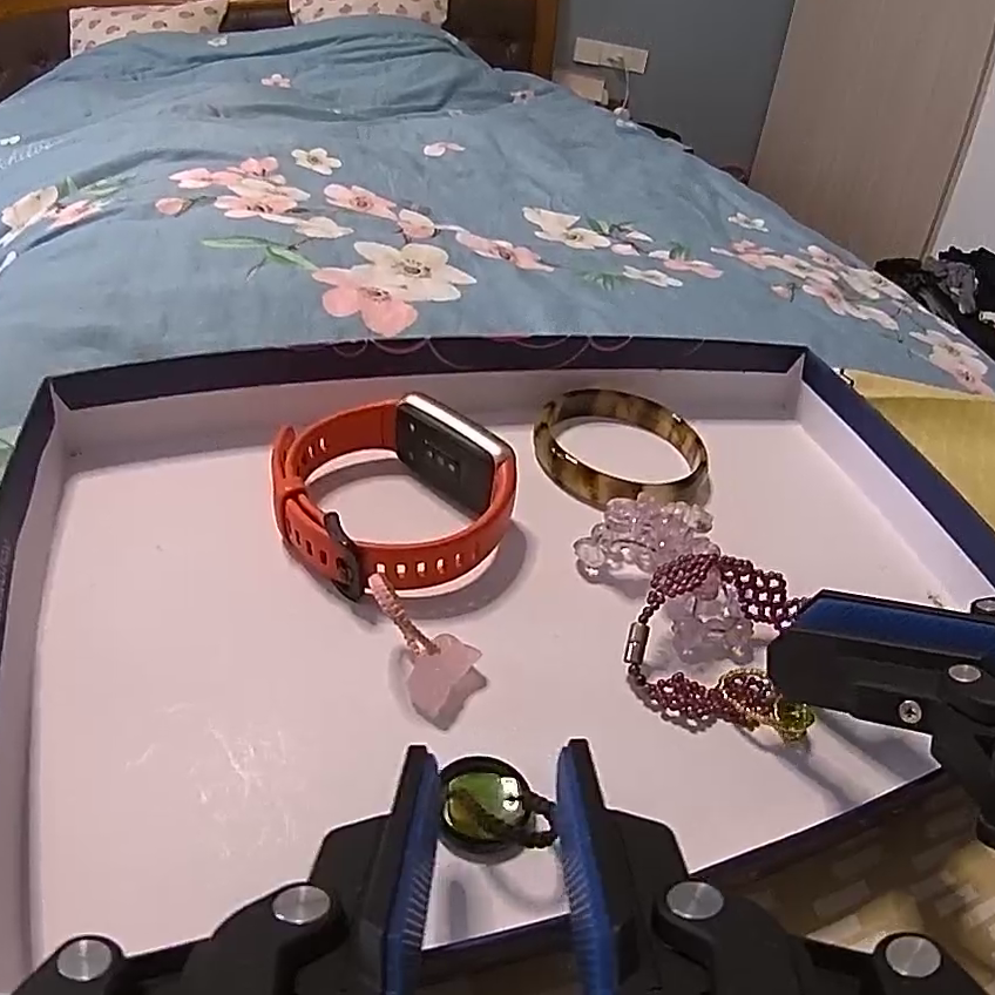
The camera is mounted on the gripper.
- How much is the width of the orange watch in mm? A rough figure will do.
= 66
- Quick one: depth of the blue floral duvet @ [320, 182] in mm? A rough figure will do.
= 666
